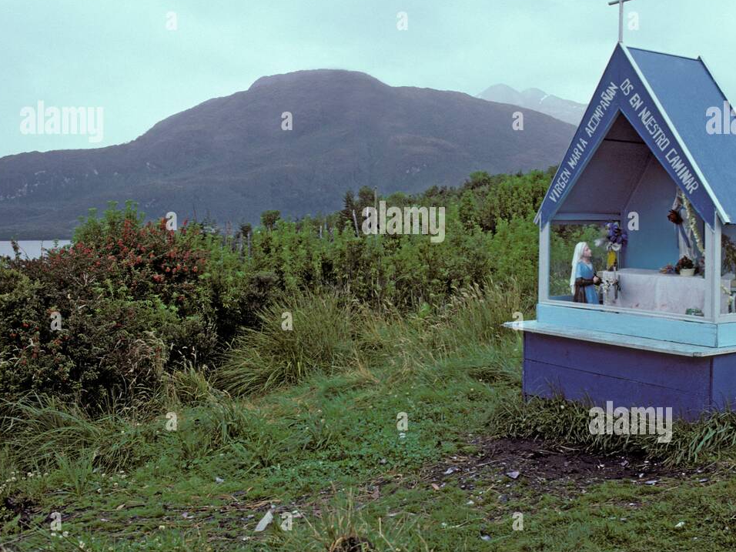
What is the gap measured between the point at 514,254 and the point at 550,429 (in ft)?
19.8

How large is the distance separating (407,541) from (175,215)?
812 centimetres

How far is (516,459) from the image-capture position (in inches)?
237

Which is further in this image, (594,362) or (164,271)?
(164,271)

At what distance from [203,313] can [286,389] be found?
1.91m

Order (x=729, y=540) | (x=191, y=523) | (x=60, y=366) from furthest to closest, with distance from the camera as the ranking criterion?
(x=60, y=366)
(x=191, y=523)
(x=729, y=540)

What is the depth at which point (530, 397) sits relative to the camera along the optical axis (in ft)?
22.6

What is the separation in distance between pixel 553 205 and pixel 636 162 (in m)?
0.95

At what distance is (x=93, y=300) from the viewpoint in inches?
343

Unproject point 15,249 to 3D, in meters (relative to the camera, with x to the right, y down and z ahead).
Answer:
(-4.03, -0.31, 9.06)

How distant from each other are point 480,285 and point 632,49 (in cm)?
596

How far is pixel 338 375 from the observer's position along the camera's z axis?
362 inches

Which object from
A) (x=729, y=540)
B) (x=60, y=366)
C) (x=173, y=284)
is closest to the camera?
(x=729, y=540)

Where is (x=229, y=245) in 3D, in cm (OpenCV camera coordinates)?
(-218, -49, 1235)

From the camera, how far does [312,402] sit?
8.24 meters

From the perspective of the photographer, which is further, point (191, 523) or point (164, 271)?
point (164, 271)

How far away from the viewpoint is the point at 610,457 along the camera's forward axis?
585 centimetres

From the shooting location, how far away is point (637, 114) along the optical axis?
619 cm

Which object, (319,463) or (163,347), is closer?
(319,463)

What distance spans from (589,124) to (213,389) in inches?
196

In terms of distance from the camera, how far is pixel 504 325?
7091mm

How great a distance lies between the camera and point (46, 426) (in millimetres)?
7475

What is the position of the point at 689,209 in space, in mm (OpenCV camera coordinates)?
(2724, -567, 6429)
